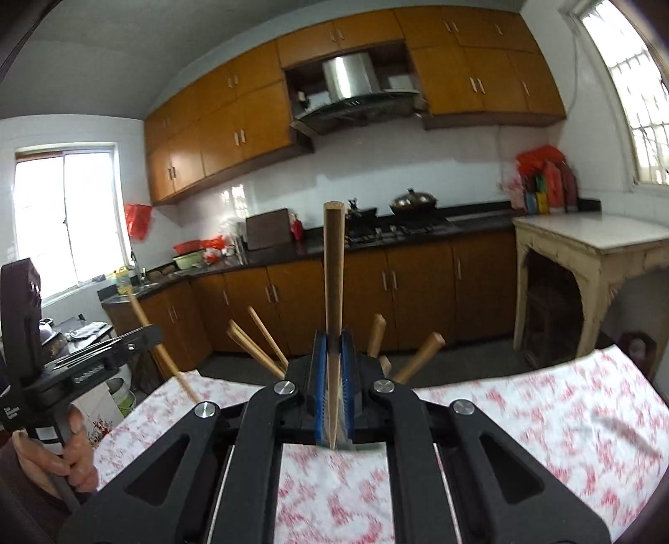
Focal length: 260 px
The depth of the point at (457, 280) is 1.36 m.
From the lens, the point at (377, 188) is about 1.86 m away.
The distance between the lens and the point at (497, 165) is 1.56 m.
